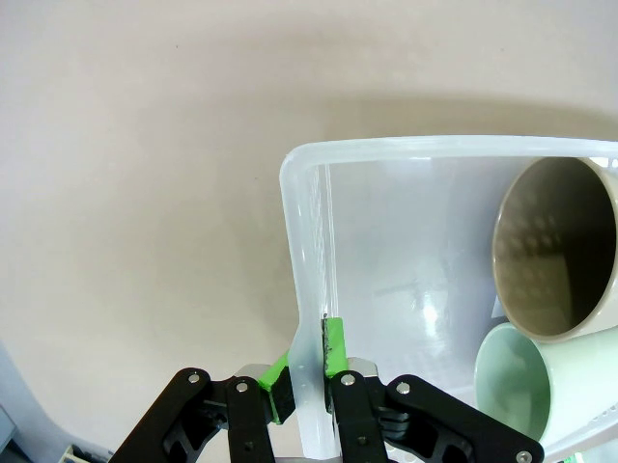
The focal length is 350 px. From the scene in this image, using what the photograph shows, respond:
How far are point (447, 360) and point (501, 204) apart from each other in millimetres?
124

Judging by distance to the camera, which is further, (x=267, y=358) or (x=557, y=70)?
(x=267, y=358)

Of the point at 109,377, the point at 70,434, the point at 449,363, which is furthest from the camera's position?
the point at 70,434

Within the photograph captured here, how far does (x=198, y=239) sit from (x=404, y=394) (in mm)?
162

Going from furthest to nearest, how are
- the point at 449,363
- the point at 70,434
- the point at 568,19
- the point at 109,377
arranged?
the point at 70,434
the point at 109,377
the point at 449,363
the point at 568,19

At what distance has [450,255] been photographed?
20.3 cm

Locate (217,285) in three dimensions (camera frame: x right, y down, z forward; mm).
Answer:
(-61, 32, 228)

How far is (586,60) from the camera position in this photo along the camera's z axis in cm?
14.4

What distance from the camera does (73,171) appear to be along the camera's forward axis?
0.676ft

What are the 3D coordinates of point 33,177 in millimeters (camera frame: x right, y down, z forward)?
(-216, -46, 211)

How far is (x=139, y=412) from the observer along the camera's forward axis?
30.4 cm

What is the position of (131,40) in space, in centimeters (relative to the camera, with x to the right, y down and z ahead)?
(-10.6, -11.7, 16.8)

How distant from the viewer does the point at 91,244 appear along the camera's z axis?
22.9 cm

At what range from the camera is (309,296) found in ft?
0.413

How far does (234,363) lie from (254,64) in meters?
0.211

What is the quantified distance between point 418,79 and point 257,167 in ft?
0.332

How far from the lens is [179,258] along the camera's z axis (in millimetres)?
223

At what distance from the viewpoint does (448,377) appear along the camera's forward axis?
9.54 inches

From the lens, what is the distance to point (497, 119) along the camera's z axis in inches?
6.61

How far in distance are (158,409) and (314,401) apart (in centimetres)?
6.2

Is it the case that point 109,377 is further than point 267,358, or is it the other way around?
point 109,377

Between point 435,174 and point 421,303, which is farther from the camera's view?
point 421,303

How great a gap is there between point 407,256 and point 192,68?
167mm
